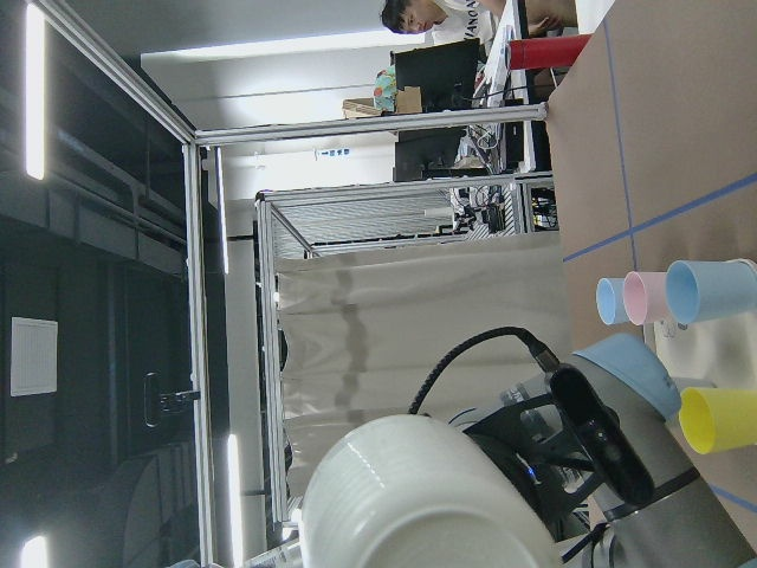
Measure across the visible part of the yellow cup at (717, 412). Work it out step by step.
Actual size ≈ 7.0 cm
Edge pixels: (717, 388), (717, 451)
Size in the image = 451 - 388 = 63 px
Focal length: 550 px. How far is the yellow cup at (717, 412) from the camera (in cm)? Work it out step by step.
Depth = focal length × actual size / size in the image = 550 × 7.0 / 63 = 61.1 cm
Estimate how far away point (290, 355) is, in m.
1.97
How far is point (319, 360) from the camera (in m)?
1.96
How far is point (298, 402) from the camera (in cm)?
194.9
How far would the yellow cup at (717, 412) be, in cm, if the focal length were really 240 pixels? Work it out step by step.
Depth = focal length × actual size / size in the image = 240 × 7.0 / 63 = 26.7 cm
